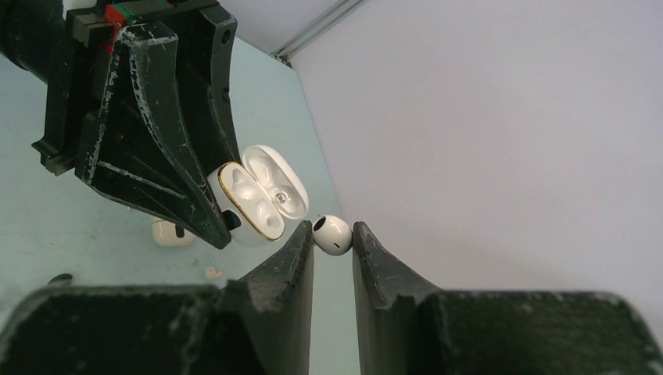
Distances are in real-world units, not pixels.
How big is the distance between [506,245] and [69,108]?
0.69 metres

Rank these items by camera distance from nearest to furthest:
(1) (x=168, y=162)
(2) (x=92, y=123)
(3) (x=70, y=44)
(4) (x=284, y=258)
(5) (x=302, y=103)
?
(4) (x=284, y=258) → (3) (x=70, y=44) → (2) (x=92, y=123) → (1) (x=168, y=162) → (5) (x=302, y=103)

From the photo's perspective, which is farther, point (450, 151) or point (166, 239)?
point (450, 151)

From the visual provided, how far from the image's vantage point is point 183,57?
173mm

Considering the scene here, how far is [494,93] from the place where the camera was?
68.0 centimetres

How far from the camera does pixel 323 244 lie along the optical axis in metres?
0.14

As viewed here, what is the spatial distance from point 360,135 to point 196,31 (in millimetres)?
682

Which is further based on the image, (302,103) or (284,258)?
(302,103)

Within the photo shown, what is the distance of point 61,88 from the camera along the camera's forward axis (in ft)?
0.47

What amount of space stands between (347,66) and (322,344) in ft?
2.15

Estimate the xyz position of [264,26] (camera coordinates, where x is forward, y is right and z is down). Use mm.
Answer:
(868, -181, -418)

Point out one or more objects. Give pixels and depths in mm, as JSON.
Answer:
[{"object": "white earbud", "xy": [331, 233], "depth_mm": 136}]

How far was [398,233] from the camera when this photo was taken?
765mm

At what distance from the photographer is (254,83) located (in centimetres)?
74.4

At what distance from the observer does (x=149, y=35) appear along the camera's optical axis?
0.425 feet

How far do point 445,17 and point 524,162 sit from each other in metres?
0.36

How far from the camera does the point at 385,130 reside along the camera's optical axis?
2.620 feet

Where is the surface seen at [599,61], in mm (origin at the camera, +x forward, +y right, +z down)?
(592, 471, -226)
